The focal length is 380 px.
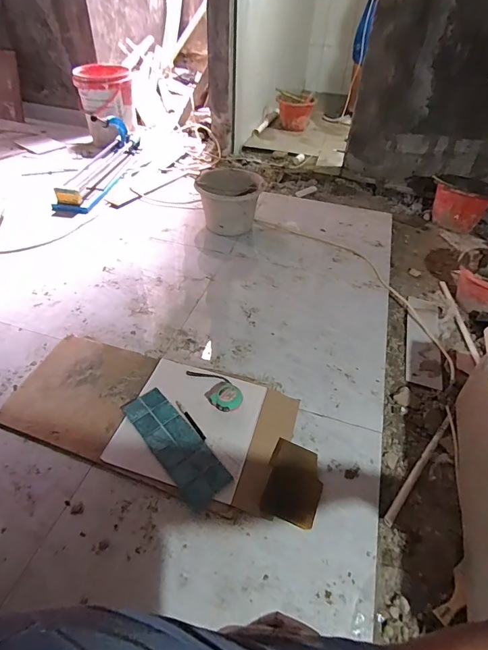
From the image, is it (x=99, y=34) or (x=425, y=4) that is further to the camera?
(x=99, y=34)

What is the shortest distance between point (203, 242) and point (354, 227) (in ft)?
2.23

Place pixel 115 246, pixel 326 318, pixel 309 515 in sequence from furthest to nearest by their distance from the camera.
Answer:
pixel 115 246 → pixel 326 318 → pixel 309 515

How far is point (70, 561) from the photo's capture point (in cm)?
69.6

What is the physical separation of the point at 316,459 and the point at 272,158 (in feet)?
6.94

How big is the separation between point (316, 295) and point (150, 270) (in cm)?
59.8

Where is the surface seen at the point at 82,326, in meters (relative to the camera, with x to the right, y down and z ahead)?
(-0.489, 0.003, 1.132)

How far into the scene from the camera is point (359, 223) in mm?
1687

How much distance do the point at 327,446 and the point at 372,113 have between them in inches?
73.33

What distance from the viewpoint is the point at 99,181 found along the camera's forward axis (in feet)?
5.92

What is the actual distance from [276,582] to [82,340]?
2.524 feet

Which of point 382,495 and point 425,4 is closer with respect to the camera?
point 382,495

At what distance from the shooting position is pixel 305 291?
128.5cm

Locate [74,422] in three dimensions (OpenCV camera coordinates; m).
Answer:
(-0.397, 0.228, 0.881)

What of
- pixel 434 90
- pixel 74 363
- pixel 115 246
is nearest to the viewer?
pixel 74 363

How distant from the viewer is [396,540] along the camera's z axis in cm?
76.8

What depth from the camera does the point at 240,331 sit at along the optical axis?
114.4 centimetres

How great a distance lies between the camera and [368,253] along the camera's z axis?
149.2 centimetres

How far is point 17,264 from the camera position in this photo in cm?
135.5

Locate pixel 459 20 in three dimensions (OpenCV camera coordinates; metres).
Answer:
(1.013, -1.431, 1.732)

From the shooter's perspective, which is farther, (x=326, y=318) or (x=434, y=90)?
(x=434, y=90)

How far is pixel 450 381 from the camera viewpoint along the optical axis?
107.3 centimetres

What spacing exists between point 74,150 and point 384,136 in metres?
1.79
